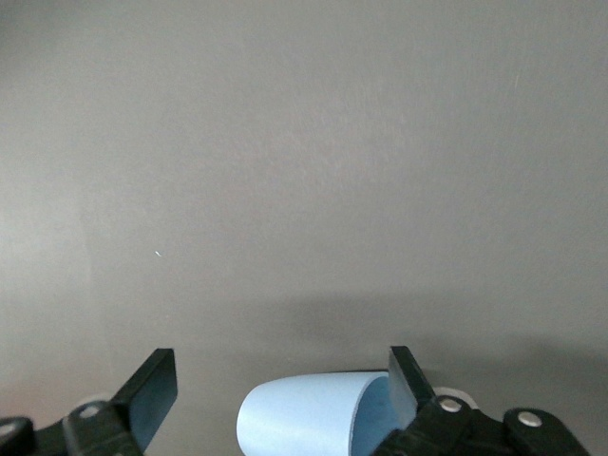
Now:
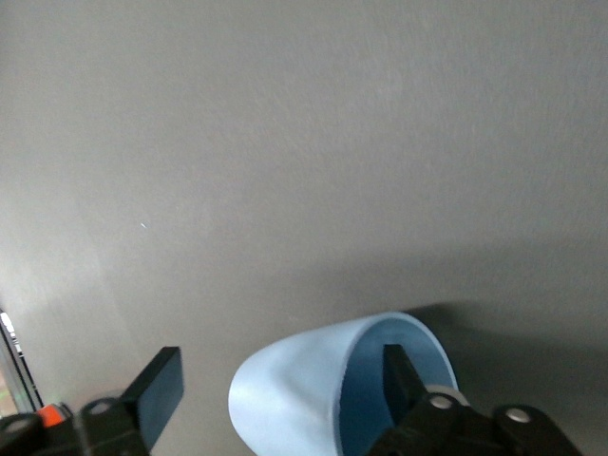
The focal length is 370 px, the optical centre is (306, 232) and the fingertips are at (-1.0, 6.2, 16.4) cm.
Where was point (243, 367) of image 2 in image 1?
[254, 394]
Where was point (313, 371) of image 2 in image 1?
[327, 409]
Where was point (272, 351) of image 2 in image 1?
[285, 386]
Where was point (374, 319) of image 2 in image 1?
[378, 375]
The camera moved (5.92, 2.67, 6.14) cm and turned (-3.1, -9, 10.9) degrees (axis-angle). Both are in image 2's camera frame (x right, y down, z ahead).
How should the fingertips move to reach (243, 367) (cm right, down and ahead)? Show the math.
Match in image 1: (254, 394)
Lens distortion: small
With the camera's turn undone = (254, 394) rotated by (3.1, 9, -10.9) degrees = (341, 372)
Disparity in x = 341 - 243 = 98 px
Pixels from centre = 341 - 306 = 35 px
Depth = (focal length * move right - pixels from centre * move ahead) / disparity = (370 * 5.92 - 35 * 6.14) / 98 = (2190.4 - 214.9) / 98 = 1975.5 / 98 = 20.2 cm
Right of the camera = (x - centre x) * depth / focal length = (243 - 306) * 20.2 / 370 = -3.4 cm
Down from the camera = (y - centre y) * depth / focal length = (367 - 232) * 20.2 / 370 = 7.4 cm
Offset = (right, down, depth) - fingertips = (-3.4, 7.4, 20.2) - (-1.0, 6.2, 16.4) = (-2.4, 1.2, 3.8) cm
Between the fingers? no
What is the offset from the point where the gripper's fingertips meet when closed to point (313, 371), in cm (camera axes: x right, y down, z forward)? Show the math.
Match in image 1: (327, 409)
Lens distortion: small
With the camera's turn undone = (327, 409) rotated by (3.1, 9, -10.9) degrees = (417, 377)
Disparity in x = 417 - 313 = 104 px
Pixels from centre = 417 - 306 = 111 px
Depth = (focal length * move right - pixels from centre * move ahead) / disparity = (370 * 5.92 - 111 * 6.14) / 104 = (2190.4 - 681.54) / 104 = 1508.86 / 104 = 14.5 cm
Right of the camera = (x - centre x) * depth / focal length = (313 - 306) * 14.5 / 370 = 0.3 cm
Down from the camera = (y - centre y) * depth / focal length = (371 - 232) * 14.5 / 370 = 5.4 cm
Offset = (right, down, depth) - fingertips = (0.3, 5.4, 14.5) - (-1.0, 6.2, 16.4) = (1.3, -0.8, -1.9) cm
Between the fingers? yes
